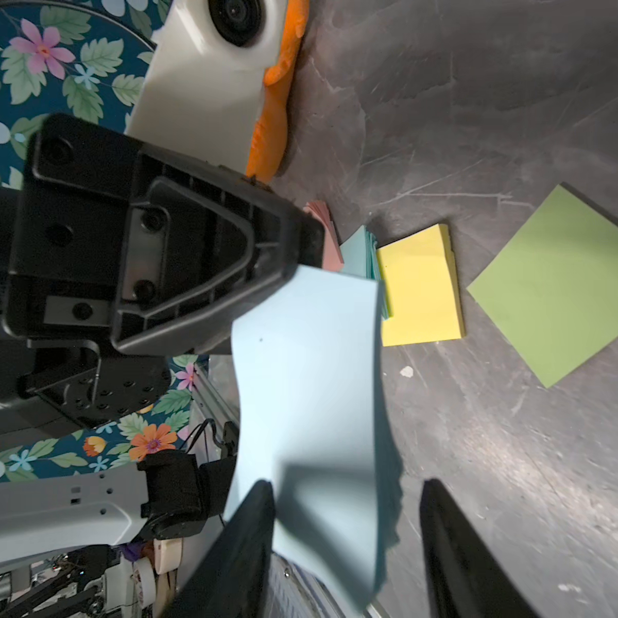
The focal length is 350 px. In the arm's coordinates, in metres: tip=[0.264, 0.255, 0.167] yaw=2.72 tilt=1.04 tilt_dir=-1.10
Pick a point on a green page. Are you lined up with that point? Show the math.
Green page: at (573, 279)
Spot straight below the gripper: (338, 498)
Offset right in the image ≈ 0.007 m
Offset up in the image ≈ 0.071 m
Image right, in the arm's axes = (cos(yaw), sin(yaw)) = (cos(2.72), sin(2.72)) = (-0.912, 0.409)
Image up, in the arm's axes = (-sin(yaw), cos(yaw)) = (-0.409, -0.912)
Move = offset right · image right + offset up · image up = 0.007 · (-0.912, 0.409) + 0.071 · (-0.409, -0.912) = (-0.035, -0.062) m
New position = tip + move = (0.264, 0.255) + (-0.035, -0.062) = (0.229, 0.193) m
Distance to move = √((-0.035)² + (-0.062)²) = 0.071 m
Lined up (within 0.02 m)? 0.071 ≥ 0.02, so no
